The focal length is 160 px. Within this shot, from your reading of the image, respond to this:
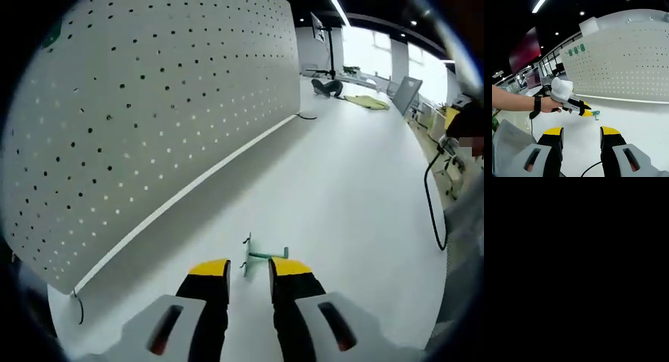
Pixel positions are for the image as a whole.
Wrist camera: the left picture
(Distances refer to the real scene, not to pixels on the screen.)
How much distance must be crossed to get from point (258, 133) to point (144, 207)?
9.90 inches

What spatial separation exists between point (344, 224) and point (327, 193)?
5.2cm

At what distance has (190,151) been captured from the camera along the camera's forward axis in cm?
21.7

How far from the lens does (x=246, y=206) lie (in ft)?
0.658

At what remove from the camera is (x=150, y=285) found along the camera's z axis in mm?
129

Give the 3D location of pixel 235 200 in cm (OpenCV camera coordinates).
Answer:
(-1.5, 2.2, 21.0)

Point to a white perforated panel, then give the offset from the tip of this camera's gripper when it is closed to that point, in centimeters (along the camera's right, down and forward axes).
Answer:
[151, 113], offset (-10.8, -13.3, 2.5)

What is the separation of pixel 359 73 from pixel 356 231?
3.960m

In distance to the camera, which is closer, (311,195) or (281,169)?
(311,195)

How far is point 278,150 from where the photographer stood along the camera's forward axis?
286mm

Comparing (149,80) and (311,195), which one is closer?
(149,80)

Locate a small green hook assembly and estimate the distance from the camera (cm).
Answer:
[262,257], 14.6 cm

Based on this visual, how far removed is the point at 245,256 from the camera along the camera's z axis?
15.1cm

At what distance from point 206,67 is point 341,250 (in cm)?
27.9

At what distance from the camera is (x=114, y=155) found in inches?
5.18

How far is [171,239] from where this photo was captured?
0.574 ft

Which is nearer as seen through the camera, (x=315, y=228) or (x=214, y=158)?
(x=315, y=228)

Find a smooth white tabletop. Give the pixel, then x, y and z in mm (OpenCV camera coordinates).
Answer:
(340, 188), at (132, 6, 196)

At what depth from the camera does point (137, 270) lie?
142 mm

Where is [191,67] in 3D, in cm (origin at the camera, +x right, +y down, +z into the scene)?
(-7.1, -15.2, 15.8)
